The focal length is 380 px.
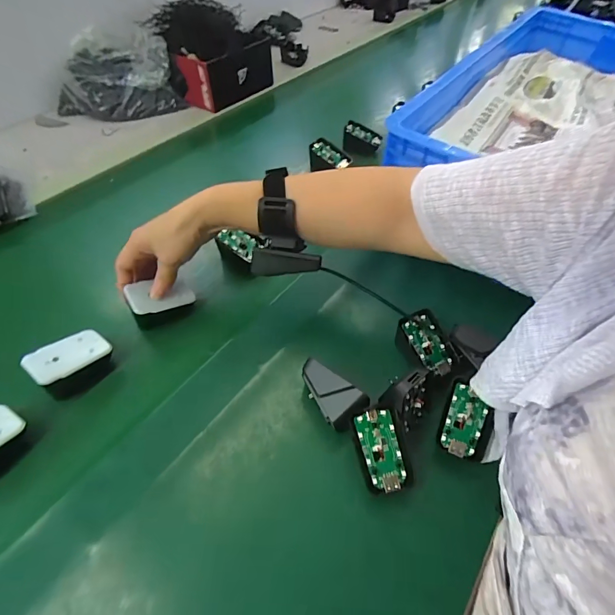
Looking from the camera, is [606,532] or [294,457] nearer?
[606,532]

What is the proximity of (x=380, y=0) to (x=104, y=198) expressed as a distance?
1.02 m

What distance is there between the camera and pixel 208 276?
1.705ft

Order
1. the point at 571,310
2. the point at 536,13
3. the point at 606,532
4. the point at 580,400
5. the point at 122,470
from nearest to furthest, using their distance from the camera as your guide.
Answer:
the point at 606,532, the point at 580,400, the point at 571,310, the point at 122,470, the point at 536,13

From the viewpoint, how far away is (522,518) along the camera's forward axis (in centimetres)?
21.3

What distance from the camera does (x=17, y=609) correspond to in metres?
0.26

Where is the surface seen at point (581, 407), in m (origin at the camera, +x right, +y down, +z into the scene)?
(0.147, 0.054, 0.203)

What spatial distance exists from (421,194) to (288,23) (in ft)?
3.14

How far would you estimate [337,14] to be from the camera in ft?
3.68

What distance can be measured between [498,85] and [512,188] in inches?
18.80

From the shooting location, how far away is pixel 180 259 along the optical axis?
37.9 centimetres

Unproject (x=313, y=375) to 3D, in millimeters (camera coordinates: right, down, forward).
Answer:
(6, 62, 346)

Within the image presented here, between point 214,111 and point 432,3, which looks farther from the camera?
point 432,3

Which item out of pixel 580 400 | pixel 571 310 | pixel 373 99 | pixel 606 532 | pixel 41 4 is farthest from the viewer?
pixel 373 99

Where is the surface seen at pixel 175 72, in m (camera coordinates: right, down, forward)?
(-0.250, -0.444, 0.714)

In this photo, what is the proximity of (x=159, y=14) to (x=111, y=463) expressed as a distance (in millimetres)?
786

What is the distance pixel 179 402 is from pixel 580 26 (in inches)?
36.10

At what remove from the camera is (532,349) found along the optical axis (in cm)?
26.5

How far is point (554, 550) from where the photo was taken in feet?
0.61

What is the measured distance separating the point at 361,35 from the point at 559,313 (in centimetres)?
106.2

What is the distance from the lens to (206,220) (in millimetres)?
361

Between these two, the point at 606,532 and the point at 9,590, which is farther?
the point at 9,590

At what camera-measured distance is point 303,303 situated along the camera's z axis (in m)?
0.46
